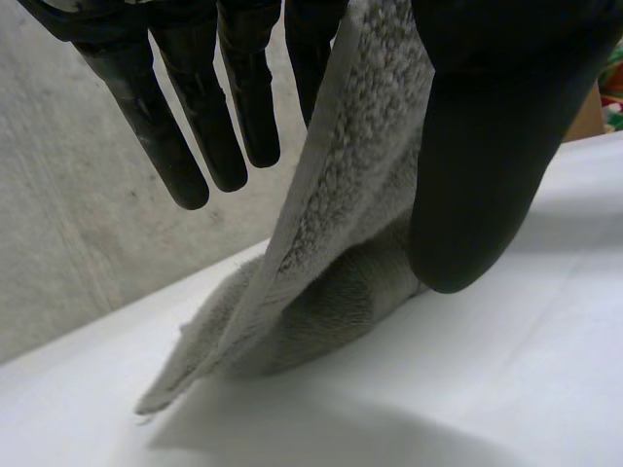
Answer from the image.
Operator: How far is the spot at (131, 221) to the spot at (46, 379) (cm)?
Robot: ~26.5 centimeters
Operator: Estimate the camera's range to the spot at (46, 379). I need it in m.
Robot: ~0.369 meters
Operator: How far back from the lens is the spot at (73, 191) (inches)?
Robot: ~21.0 inches
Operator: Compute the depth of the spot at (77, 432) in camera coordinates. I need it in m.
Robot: ~0.250 meters
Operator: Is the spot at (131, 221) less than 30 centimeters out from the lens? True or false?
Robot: False
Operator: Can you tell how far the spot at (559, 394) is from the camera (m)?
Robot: ~0.168 meters
